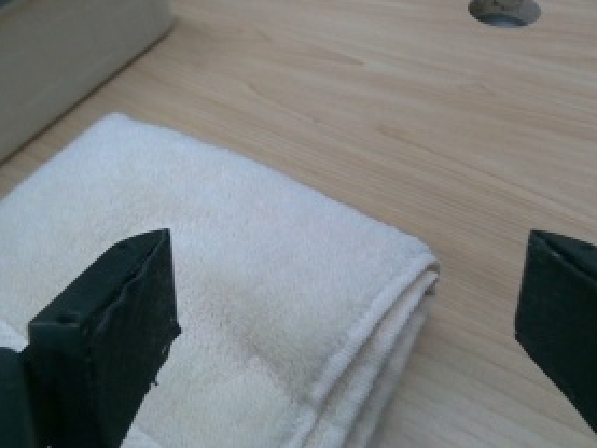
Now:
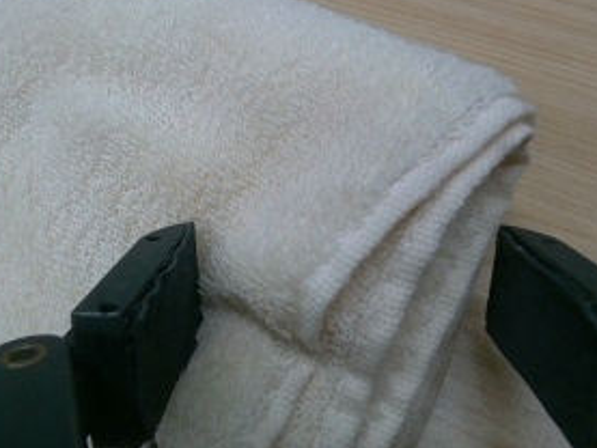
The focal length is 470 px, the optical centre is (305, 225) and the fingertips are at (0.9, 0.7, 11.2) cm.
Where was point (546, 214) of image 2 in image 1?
[455, 319]
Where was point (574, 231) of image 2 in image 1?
[473, 331]
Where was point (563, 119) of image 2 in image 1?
[469, 253]
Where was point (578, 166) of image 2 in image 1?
[477, 287]
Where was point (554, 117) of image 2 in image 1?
[464, 251]
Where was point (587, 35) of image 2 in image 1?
[488, 193]
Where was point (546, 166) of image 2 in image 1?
[456, 286]
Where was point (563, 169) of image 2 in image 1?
[467, 288]
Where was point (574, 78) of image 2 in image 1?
[479, 223]
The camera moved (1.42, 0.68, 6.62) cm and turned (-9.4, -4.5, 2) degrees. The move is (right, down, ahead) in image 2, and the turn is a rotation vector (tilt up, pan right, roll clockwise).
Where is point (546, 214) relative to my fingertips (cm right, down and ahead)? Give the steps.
Match in image 1: (455, 319)
Lens distortion: small
Without the rotation = (455, 319) rotated by (9.4, 4.5, -2) degrees = (496, 236)
Disparity in x = 496 - 546 = -50 px
Pixels from centre = 496 - 305 = 191 px
Depth = (focal length * move right - pixels from centre * move ahead) / disparity = (470 * 1.42 - 191 * 6.62) / (-50) = (667.4 - 1264.42) / (-50) = -597.02 / (-50) = 11.9 cm
Right of the camera = (x - centre x) * depth / focal length = (546 - 305) * 11.9 / 470 = 6.1 cm
Down from the camera = (y - centre y) * depth / focal length = (214 - 225) * 11.9 / 470 = -0.3 cm
From the fingertips = (right, down, depth) - fingertips = (6.1, -0.3, 11.9) - (0.9, 0.7, 11.2) = (5.2, -1.0, 0.7) cm
Is that point where the fingertips would close? no
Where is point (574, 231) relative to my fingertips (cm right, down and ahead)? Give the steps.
Match in image 1: (473, 331)
Lens distortion: small
Without the rotation = (473, 331) rotated by (9.4, 4.5, -2) degrees = (514, 248)
Disparity in x = 514 - 574 = -60 px
Pixels from centre = 514 - 305 = 209 px
Depth = (focal length * move right - pixels from centre * move ahead) / disparity = (470 * 1.42 - 209 * 6.62) / (-60) = (667.4 - 1383.58) / (-60) = -716.18 / (-60) = 11.9 cm
Right of the camera = (x - centre x) * depth / focal length = (574 - 305) * 11.9 / 470 = 6.8 cm
Down from the camera = (y - centre y) * depth / focal length = (231 - 225) * 11.9 / 470 = 0.2 cm
From the fingertips = (right, down, depth) - fingertips = (6.8, 0.2, 11.9) - (0.9, 0.7, 11.2) = (5.9, -0.5, 0.7) cm
Is that point where the fingertips would close? no
